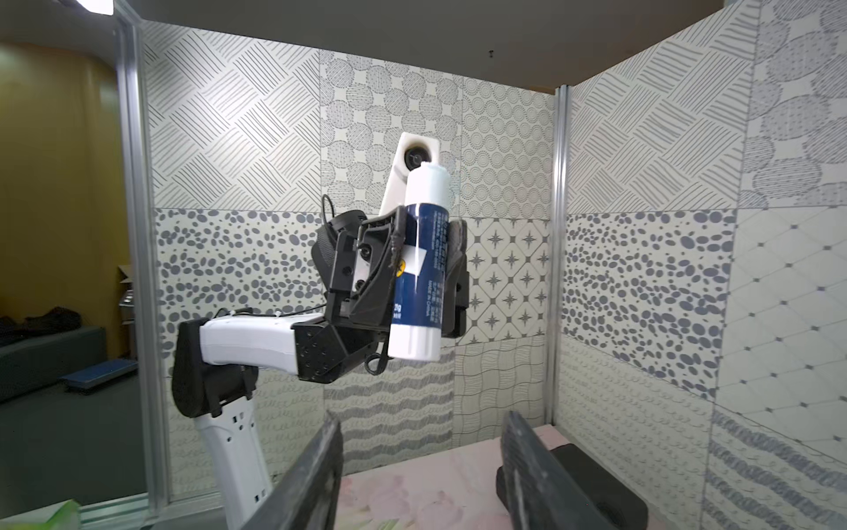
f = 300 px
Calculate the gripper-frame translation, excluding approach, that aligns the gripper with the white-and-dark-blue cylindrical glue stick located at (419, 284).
0.1 cm left and 1.6 cm up, roughly.
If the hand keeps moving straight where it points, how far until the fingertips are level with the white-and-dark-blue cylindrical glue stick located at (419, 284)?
5.8 cm forward.
